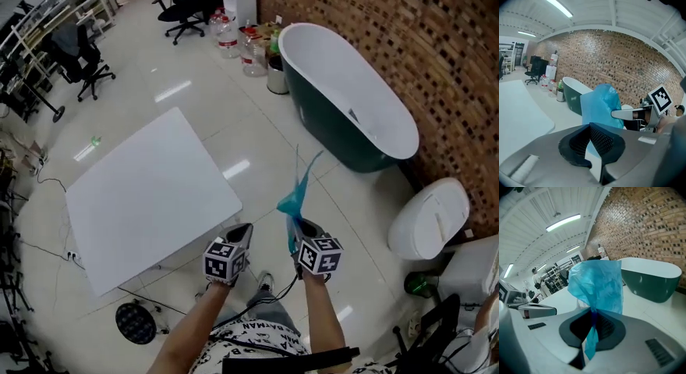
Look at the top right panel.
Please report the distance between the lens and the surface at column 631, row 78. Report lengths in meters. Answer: 1.190 meters.
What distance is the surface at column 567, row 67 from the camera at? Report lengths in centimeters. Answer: 167.5 centimeters.
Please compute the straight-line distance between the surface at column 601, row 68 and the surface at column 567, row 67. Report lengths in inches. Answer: 45.1 inches.
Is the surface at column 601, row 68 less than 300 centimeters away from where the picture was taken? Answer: Yep.
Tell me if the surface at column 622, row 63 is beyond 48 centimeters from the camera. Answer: Yep.
